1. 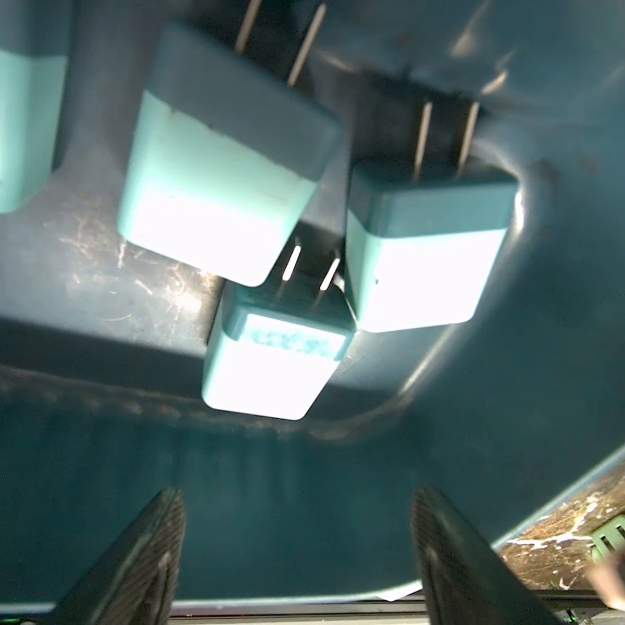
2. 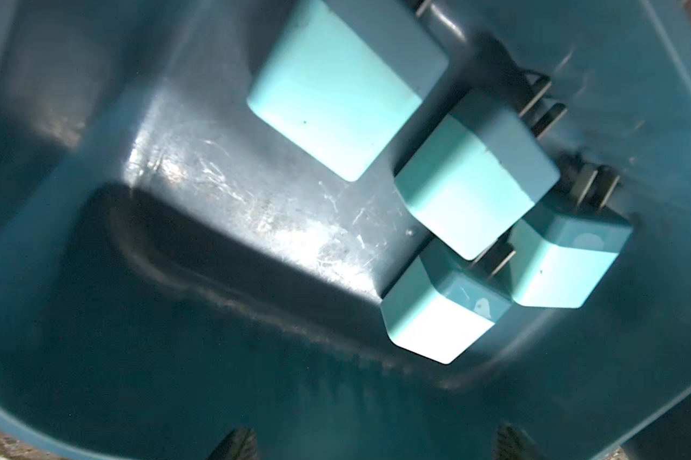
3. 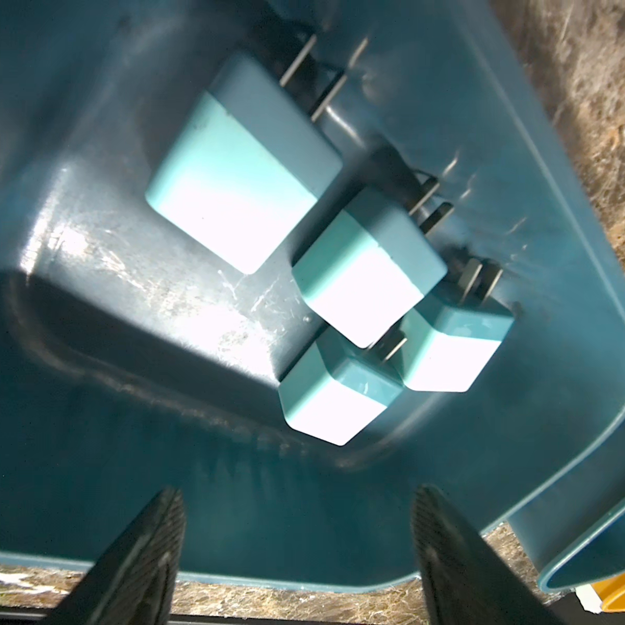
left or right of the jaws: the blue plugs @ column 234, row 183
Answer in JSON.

{"result": "left"}

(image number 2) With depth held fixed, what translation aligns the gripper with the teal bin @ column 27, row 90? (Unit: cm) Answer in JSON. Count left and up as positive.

{"left_cm": 5.9, "up_cm": 8.1}

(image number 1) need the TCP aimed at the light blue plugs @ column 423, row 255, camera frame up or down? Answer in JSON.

{"result": "up"}

